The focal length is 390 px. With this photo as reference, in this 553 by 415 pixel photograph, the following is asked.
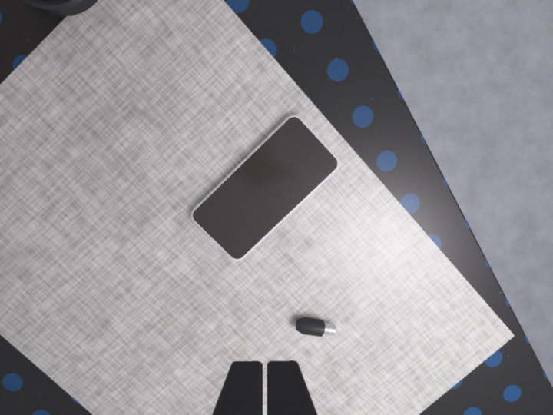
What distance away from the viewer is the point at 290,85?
0.367 meters

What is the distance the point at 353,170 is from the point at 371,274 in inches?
4.29

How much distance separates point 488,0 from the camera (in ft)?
3.369

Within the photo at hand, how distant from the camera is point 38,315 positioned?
39.3 cm

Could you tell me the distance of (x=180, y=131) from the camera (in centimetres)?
36.9

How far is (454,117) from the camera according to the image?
3.519 ft

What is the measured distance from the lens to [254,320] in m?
0.403

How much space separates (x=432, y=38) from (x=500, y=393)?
908 millimetres

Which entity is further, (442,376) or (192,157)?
(442,376)

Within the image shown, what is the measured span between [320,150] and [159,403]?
0.313 meters

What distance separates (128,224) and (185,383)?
178 mm

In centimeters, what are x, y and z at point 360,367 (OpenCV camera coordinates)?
(9.0, 17.1, 41.6)

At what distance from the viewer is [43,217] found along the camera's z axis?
1.238 feet

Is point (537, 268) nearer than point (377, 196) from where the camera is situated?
No

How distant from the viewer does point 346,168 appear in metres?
0.381

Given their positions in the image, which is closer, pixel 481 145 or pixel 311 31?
pixel 311 31

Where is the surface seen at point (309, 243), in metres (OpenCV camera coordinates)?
(0.033, 0.036, 0.392)
